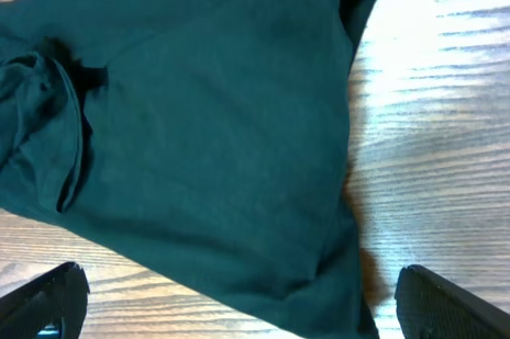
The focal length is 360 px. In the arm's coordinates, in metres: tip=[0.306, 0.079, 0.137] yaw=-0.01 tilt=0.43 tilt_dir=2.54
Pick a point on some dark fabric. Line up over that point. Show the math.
Dark fabric: at (130, 114)
Spot straight below the gripper: (321, 168)
Offset right in the image ~ -0.145 m
Offset up in the image ~ 0.029 m
Image right, in the arm's axes = (cos(yaw), sin(yaw)) = (cos(-0.01), sin(-0.01)) = (1.000, -0.010)
Image up, in the arm's axes = (-sin(yaw), cos(yaw)) = (0.010, 1.000)
Move = offset right * image right + offset up * image up = -0.145 * (1.000, -0.010) + 0.029 * (0.010, 1.000) = (-0.145, 0.030) m
Target = tip + move = (0.306, 0.079) + (-0.145, 0.030) = (0.161, 0.109) m
Length of the move = sqrt((-0.145)**2 + 0.030**2) = 0.148 m
Lined up before moving (within 0.02 m)? 0.148 >= 0.02, so no
